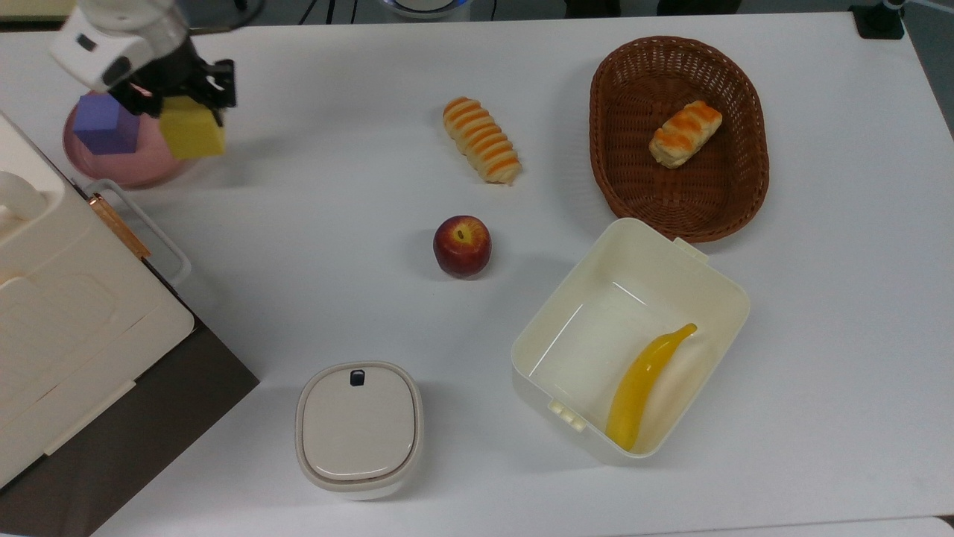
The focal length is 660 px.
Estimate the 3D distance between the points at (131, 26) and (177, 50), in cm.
6.6
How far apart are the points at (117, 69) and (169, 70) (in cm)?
6.5
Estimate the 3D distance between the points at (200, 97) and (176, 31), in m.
0.121
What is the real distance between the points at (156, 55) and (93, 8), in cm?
7.1
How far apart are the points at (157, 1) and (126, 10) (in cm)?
2.9
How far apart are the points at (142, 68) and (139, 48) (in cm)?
5.0
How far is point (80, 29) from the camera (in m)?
0.623
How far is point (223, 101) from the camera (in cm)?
78.9
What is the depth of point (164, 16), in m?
0.627
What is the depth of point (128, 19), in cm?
60.5
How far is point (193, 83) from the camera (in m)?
0.752
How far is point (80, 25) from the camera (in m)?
0.624
